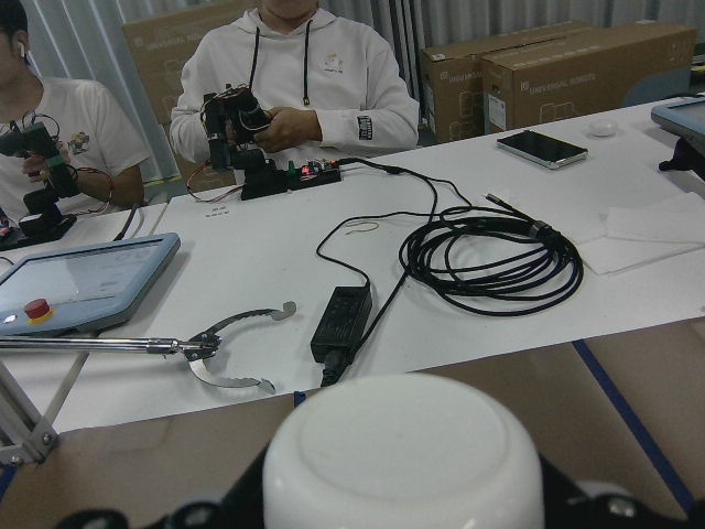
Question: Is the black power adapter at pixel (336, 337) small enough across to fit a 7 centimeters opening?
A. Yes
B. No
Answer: A

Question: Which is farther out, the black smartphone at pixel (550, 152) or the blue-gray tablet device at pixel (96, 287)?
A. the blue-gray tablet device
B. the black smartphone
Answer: B

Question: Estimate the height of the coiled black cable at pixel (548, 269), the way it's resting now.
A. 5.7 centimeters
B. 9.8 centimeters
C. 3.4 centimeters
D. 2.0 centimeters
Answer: D

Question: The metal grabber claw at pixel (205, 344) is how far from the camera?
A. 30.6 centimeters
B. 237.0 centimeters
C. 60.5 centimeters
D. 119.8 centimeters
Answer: C

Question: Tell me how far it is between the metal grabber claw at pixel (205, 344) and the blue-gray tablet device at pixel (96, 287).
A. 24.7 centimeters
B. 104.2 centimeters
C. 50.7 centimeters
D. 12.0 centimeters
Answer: A

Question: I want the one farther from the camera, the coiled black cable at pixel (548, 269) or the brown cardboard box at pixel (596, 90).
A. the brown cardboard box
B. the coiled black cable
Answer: A

